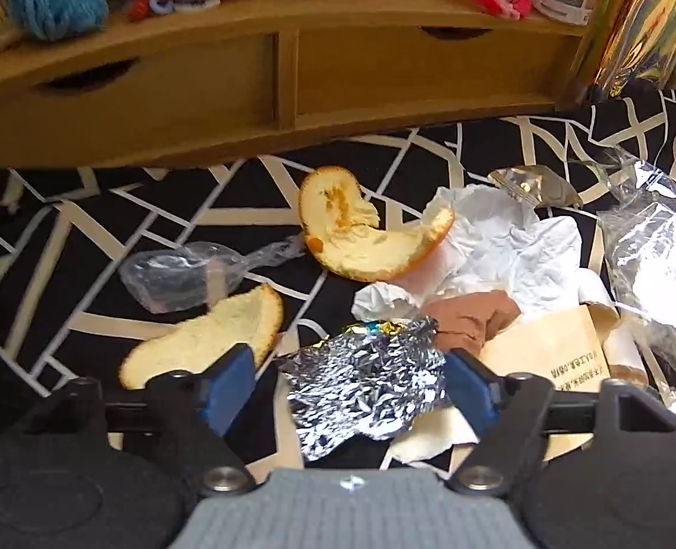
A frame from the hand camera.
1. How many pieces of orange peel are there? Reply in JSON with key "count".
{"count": 2}
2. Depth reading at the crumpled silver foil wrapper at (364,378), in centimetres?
About 16.9 cm.
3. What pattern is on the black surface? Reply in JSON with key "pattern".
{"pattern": "intersecting white and beige lines"}
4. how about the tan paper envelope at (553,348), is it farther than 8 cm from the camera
Yes.
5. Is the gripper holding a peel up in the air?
No, the peels are lying on the surface.
